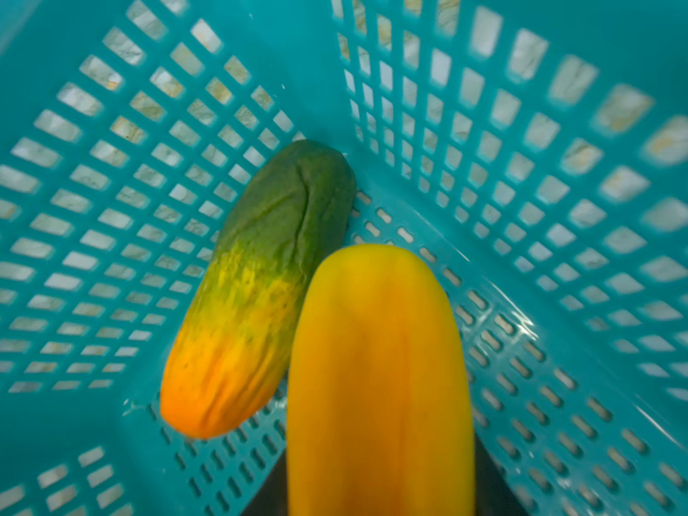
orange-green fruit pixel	(255, 290)
